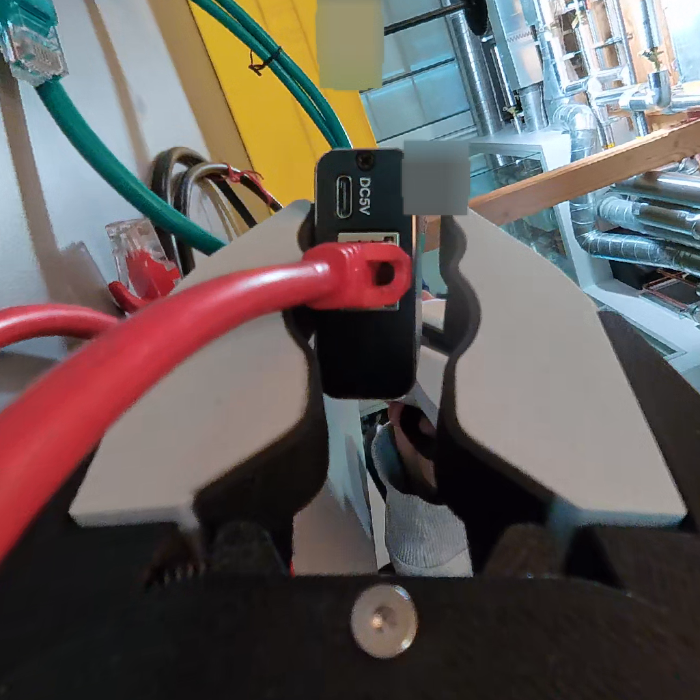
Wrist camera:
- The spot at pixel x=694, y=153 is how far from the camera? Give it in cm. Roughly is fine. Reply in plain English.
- The z-distance from the camera to the spot at pixel x=694, y=153 is 287cm.
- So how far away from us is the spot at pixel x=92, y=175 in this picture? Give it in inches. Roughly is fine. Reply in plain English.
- Looking through the camera, the spot at pixel x=92, y=175 is about 6in away.
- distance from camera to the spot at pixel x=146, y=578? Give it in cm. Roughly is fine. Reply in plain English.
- Looking through the camera, the spot at pixel x=146, y=578 is about 6cm away.
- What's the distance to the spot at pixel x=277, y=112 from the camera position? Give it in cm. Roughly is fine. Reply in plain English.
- The distance between the lens and the spot at pixel x=277, y=112 is 42cm.
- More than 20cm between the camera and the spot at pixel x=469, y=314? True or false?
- false
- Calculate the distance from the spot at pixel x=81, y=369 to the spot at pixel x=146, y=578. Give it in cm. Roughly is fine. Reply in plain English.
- The direct distance between the spot at pixel x=81, y=369 and the spot at pixel x=146, y=578 works out to 2cm.
